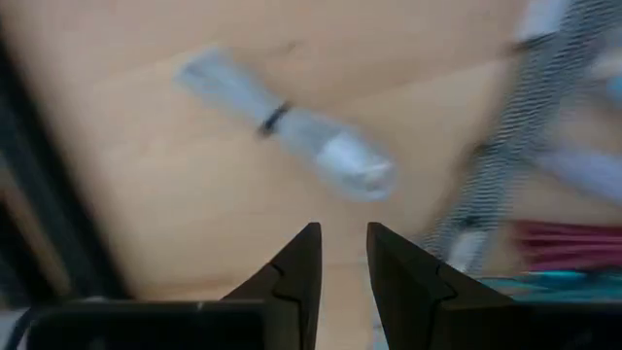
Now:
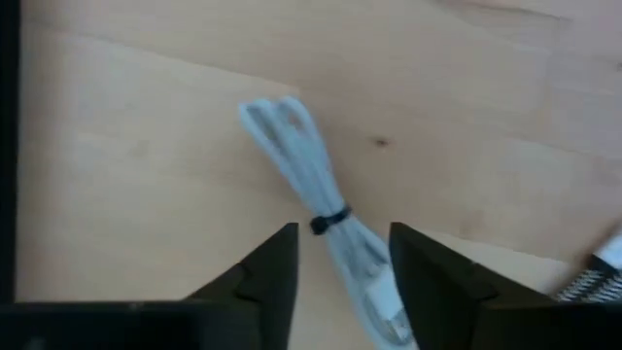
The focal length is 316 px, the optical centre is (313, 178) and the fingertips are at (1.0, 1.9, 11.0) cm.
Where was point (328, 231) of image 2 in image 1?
[276, 129]
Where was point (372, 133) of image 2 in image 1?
[280, 44]
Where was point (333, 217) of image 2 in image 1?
[275, 115]
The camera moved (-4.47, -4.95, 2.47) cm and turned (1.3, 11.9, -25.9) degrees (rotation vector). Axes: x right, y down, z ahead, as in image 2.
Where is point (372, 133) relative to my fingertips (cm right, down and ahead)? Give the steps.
Match in image 1: (280, 44)
Lens distortion: small
Corrected for the turn = (280, 44) rotated by (-1.3, -11.9, 25.9) degrees = (277, 34)
Shift in y = 34 − 133 = -99 px
Pixels from centre = 34 − 178 = -144 px
Depth = (focal length × move down − pixels from centre × move ahead) ÷ shift = (316 × (-4.95) − (-144) × 2.47) ÷ (-99) = (-1564.2 − (-355.68)) ÷ (-99) = -1208.52 ÷ (-99) = 12.2 cm
Right of the camera = (x − centre x) × depth ÷ focal length = (372 − 313) × 12.2 ÷ 316 = 2.3 cm
Down from the camera = (y − centre y) × depth ÷ focal length = (133 − 178) × 12.2 ÷ 316 = -1.7 cm
Offset = (right, down, depth) − fingertips = (2.3, -1.7, 12.2) − (1.0, 1.9, 11.0) = (1.3, -3.6, 1.2) cm
If I closed now, would that point be between the fingertips? no
